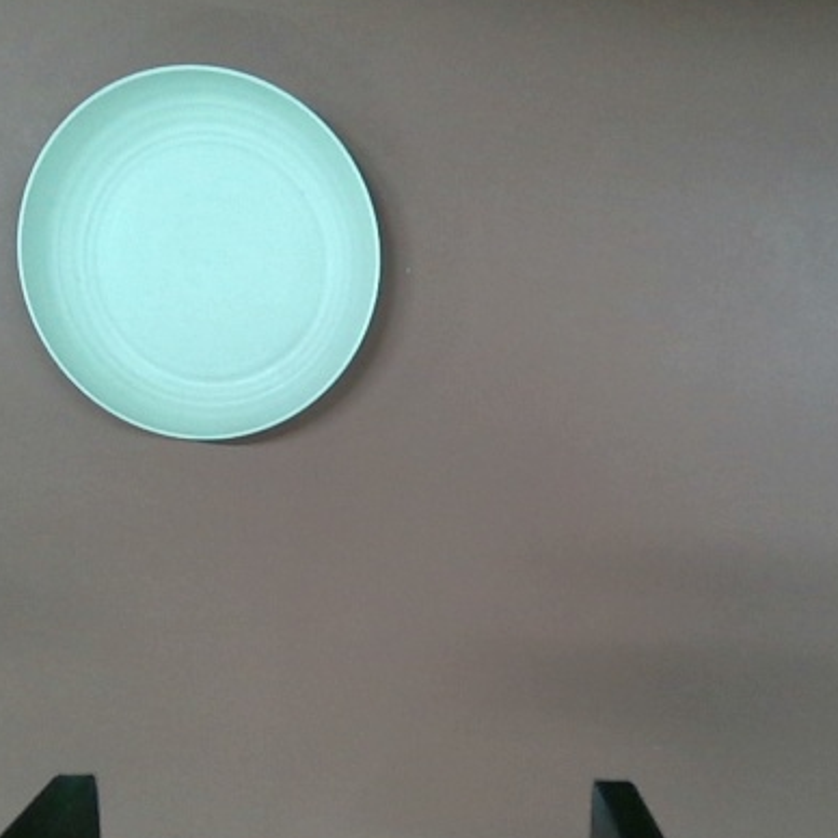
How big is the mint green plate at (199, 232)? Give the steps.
Real span ≈ 22.4 cm
Opposite edges: (66, 119), (330, 383)
Span in the image = √((330 − 66)² + (383 − 119)²) = 373 px
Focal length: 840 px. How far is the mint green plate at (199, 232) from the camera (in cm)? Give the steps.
Distance = focal length × real span / span in the image = 840 × 22.4 / 373 = 50.4 cm
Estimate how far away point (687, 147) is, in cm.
50.7
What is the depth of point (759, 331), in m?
0.524
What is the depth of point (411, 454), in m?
0.548
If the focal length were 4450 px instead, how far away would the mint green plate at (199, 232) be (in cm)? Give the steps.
Distance = focal length × real span / span in the image = 4450 × 22.4 / 373 = 267.2 cm
